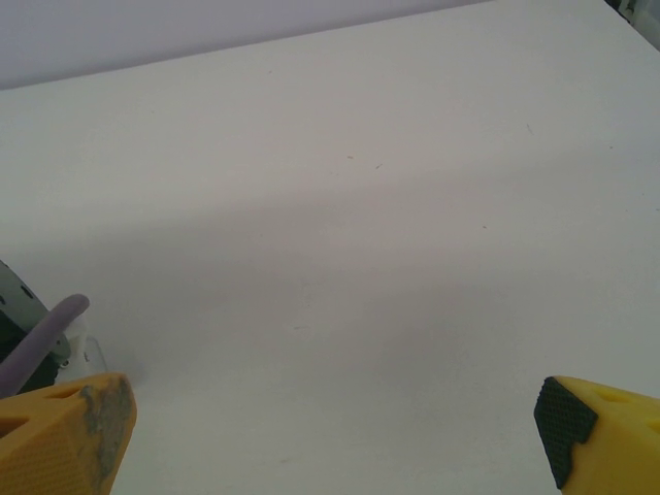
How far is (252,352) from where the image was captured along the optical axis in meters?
0.264

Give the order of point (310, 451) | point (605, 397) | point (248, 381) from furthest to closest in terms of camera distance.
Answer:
point (248, 381) → point (310, 451) → point (605, 397)

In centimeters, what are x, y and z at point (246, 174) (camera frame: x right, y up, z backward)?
(-7.7, 6.5, -36.2)

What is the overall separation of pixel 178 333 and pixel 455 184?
0.238m

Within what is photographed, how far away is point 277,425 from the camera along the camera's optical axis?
23.6 centimetres

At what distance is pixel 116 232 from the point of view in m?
0.342

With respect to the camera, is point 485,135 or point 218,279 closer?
point 218,279

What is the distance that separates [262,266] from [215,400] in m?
0.099

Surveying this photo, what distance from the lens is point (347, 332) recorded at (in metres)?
0.263

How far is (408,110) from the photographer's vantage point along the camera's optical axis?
0.382 meters

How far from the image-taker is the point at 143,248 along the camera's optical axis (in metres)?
0.328

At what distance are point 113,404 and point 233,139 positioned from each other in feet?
1.110

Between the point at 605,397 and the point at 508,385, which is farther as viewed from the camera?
the point at 508,385

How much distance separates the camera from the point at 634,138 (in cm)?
32.6

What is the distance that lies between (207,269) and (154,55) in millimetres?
359

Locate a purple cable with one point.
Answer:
(41,347)

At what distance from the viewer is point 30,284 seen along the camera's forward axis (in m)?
0.323

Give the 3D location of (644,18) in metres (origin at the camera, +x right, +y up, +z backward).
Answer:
(0.323, 0.237, -0.415)
